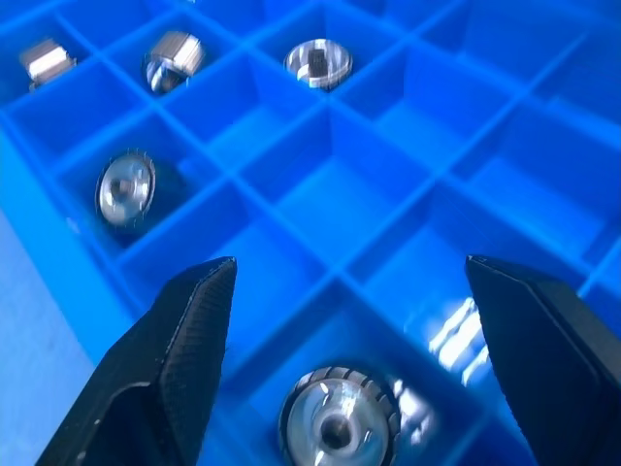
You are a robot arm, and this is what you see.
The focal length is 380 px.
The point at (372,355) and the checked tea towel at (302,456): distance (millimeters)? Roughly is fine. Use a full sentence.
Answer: I don't see the checked tea towel anywhere in the frame.
